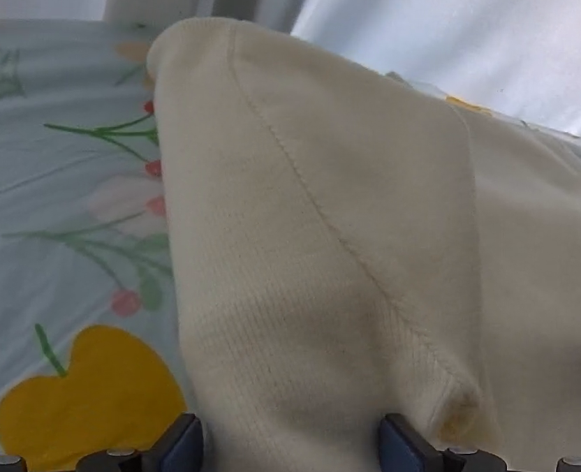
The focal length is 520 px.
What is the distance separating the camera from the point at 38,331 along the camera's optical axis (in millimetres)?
169

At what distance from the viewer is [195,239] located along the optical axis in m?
0.167

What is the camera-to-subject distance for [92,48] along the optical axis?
0.977 feet

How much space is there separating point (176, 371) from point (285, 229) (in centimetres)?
6.4

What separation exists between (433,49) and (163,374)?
37.1cm

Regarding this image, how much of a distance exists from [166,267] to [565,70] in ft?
1.426

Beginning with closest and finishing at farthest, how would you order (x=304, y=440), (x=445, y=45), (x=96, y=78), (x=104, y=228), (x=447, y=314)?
(x=304, y=440), (x=447, y=314), (x=104, y=228), (x=96, y=78), (x=445, y=45)

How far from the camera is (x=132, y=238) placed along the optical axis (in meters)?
0.211

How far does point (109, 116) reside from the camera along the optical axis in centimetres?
26.1

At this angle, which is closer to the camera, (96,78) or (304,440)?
(304,440)

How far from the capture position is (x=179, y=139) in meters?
0.196

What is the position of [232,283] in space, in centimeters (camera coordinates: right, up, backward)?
(-1.7, -1.4, -15.2)

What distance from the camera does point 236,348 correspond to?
14.3 centimetres

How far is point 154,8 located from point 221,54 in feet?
0.563

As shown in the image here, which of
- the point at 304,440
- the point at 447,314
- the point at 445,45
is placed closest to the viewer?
the point at 304,440

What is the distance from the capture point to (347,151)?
0.607ft

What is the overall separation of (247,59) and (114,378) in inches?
5.24

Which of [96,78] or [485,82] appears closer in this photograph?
[96,78]

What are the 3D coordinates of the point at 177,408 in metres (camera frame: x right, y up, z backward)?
(-0.038, -0.057, -0.166)

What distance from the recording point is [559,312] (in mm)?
223

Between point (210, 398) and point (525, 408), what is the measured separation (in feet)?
0.394

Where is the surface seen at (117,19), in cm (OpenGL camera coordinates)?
(-12.1, 15.7, -33.7)

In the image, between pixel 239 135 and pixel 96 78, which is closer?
pixel 239 135
